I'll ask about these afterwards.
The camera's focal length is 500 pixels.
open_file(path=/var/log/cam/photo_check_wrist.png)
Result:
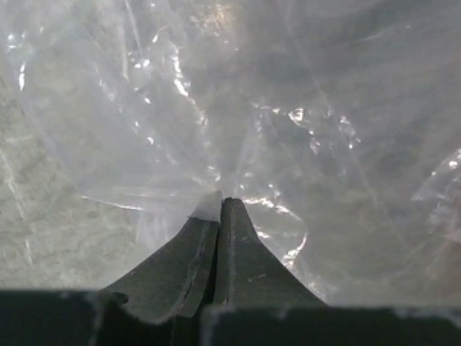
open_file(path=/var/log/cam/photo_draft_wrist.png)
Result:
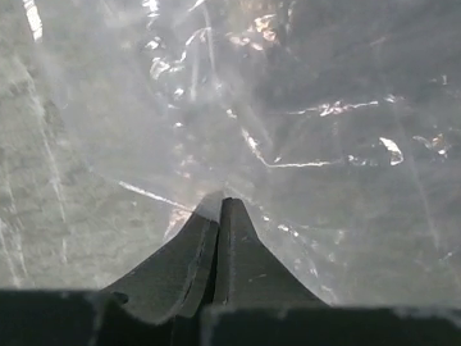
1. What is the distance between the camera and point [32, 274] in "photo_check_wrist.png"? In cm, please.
28.2 centimetres.
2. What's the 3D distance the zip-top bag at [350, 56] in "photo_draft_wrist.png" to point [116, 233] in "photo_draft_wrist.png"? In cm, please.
14.3 centimetres.
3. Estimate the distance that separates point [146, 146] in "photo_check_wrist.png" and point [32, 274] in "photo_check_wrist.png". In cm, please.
12.3 centimetres.
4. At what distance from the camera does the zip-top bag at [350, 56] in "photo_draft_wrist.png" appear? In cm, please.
15.6 centimetres.
